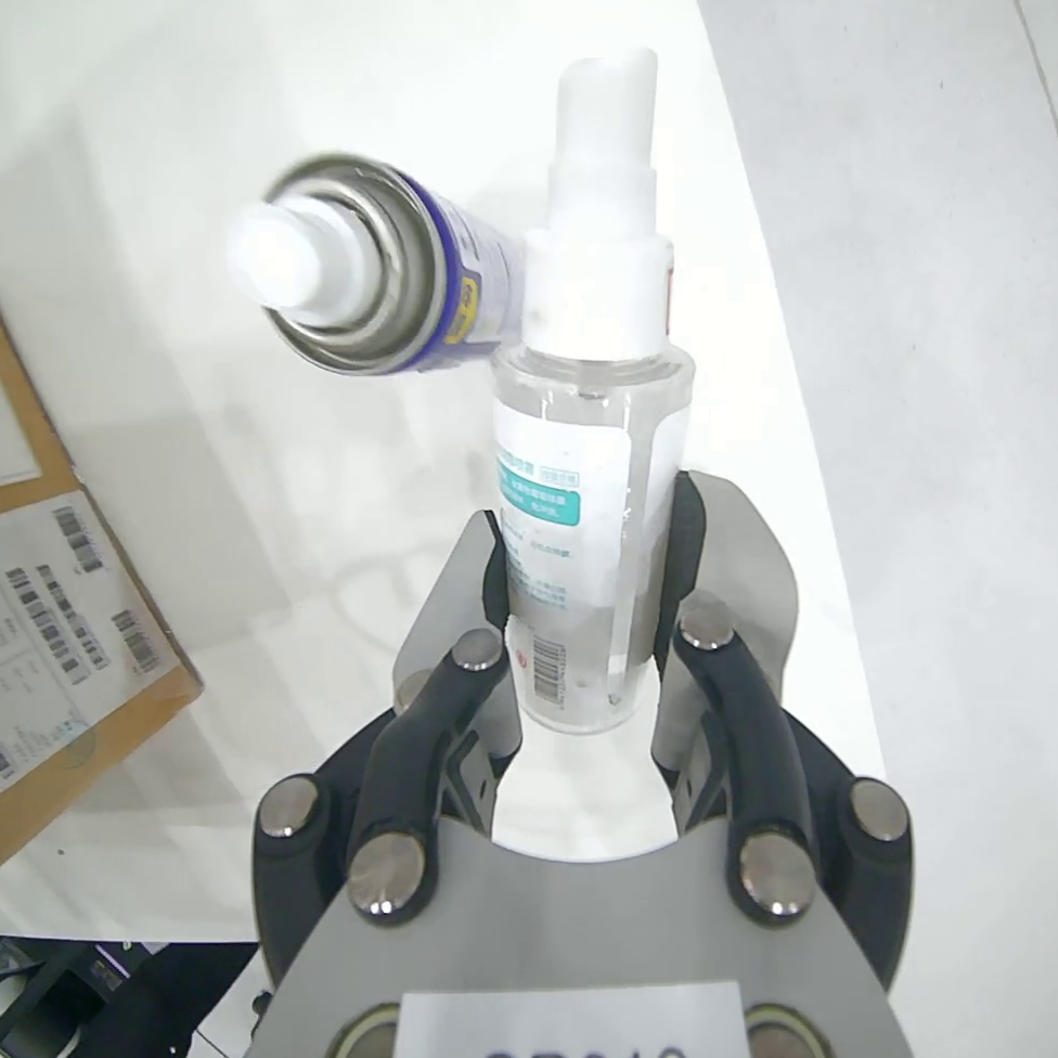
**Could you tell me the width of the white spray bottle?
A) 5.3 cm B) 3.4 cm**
B

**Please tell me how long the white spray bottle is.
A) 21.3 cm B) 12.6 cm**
B

